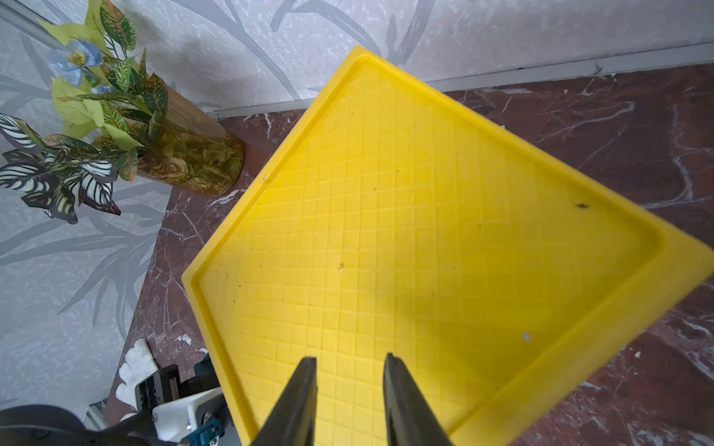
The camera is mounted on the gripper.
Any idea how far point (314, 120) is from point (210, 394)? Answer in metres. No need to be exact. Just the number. 0.21
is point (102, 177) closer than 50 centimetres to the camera yes
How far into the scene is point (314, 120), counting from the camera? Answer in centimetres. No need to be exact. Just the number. 19
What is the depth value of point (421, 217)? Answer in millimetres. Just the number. 143
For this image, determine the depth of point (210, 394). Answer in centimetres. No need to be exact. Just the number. 19
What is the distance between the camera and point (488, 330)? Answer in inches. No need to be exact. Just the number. 5
